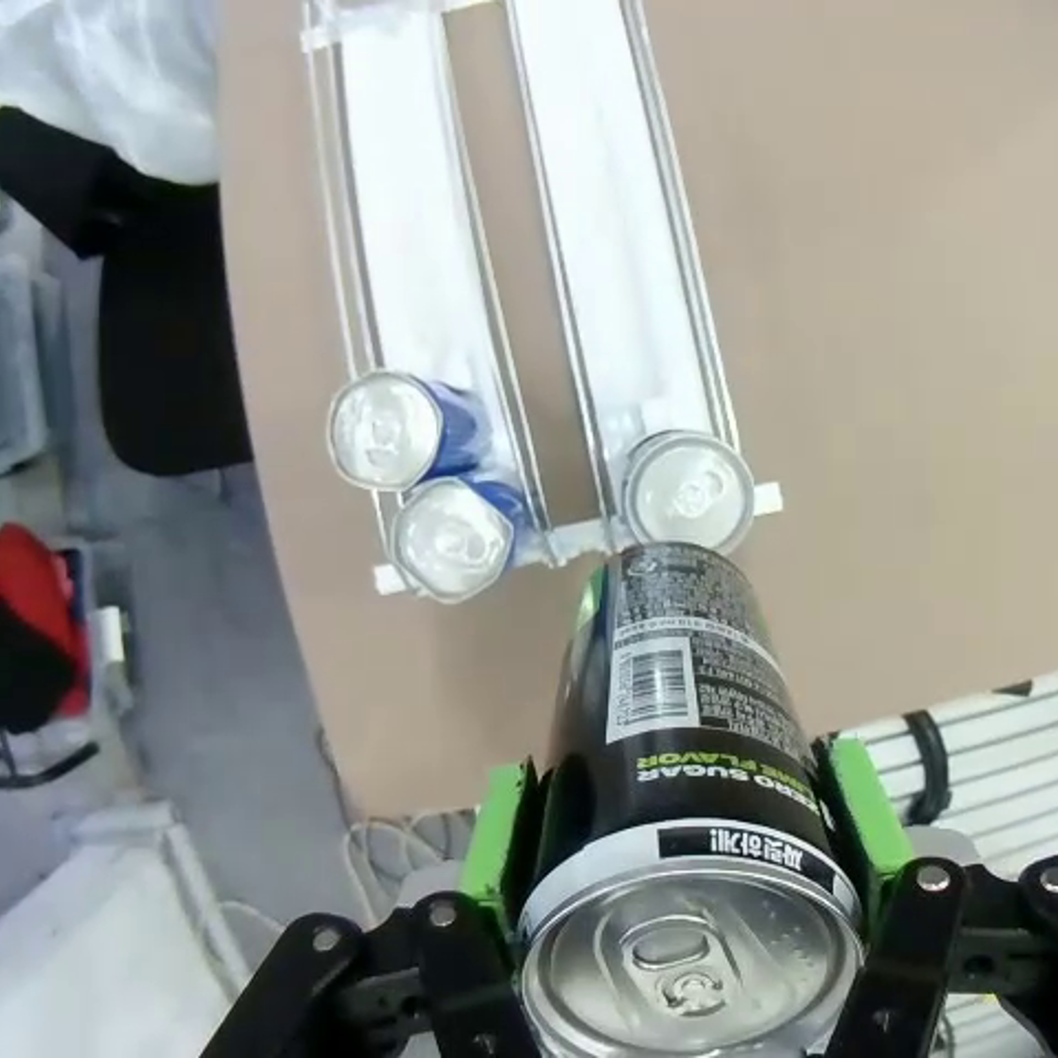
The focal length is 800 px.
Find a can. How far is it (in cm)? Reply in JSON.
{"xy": [400, 428], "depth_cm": 32.7}
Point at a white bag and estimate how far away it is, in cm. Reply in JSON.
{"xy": [111, 71], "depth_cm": 60.3}
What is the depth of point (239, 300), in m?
0.449
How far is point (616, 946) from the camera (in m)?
0.105
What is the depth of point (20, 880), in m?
1.419
